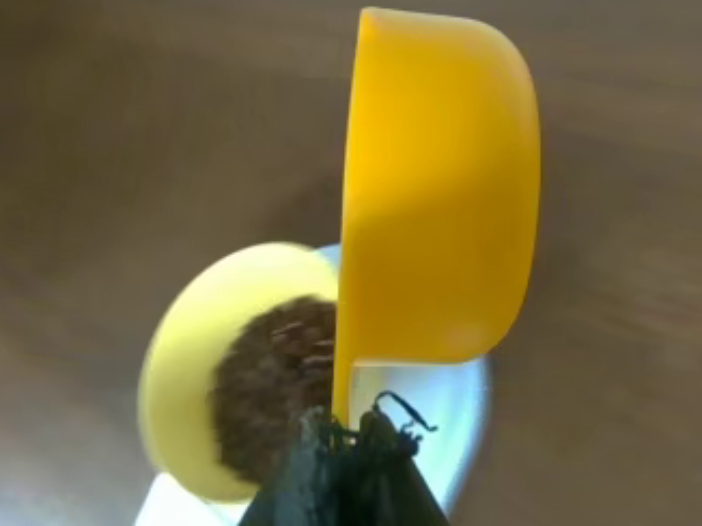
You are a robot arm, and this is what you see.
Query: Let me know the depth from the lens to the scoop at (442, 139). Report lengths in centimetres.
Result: Roughly 10.1cm from the viewpoint.
